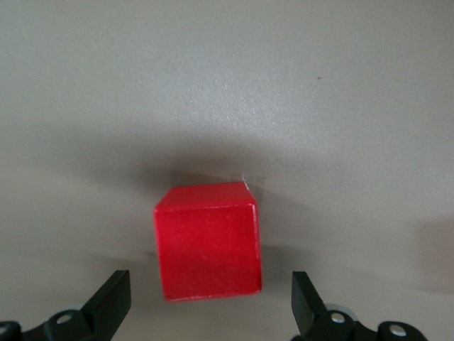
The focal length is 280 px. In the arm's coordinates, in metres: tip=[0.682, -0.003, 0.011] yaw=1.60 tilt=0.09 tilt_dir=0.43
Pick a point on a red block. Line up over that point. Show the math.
Red block: at (206, 223)
Where the gripper would land: (212, 260)
Gap right in the image ≈ -0.001 m
Gap up in the image ≈ 0.043 m
Image right, in the arm's axes = (cos(yaw), sin(yaw)) = (cos(1.60), sin(1.60)) = (-0.029, 1.000)
Image up, in the arm's axes = (-sin(yaw), cos(yaw)) = (-1.000, -0.029)
Move = gap right × image right + gap up × image up = -0.001 × (-0.029, 1.000) + 0.043 × (-1.000, -0.029) = (-0.043, -0.002) m
New position = tip + move = (0.682, -0.003) + (-0.043, -0.002) = (0.639, -0.005) m
Length of the move = √((-0.043)² + (-0.002)²) = 0.043 m
Lined up before moving (within 0.02 m)? 0.043 ≥ 0.02, so no
